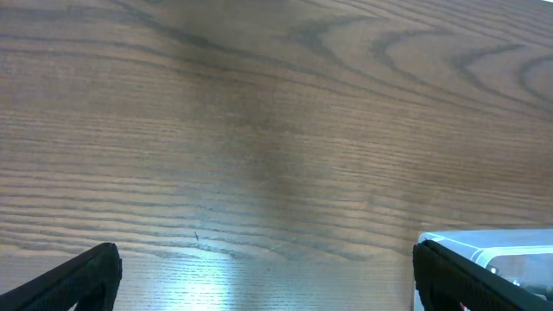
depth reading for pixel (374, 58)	33.4 centimeters
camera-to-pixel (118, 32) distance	28.3 centimeters
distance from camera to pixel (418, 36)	34.5 centimeters
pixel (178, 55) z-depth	29.4 centimeters
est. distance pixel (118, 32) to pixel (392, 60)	30.6 centimeters
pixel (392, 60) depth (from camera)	33.9 centimeters
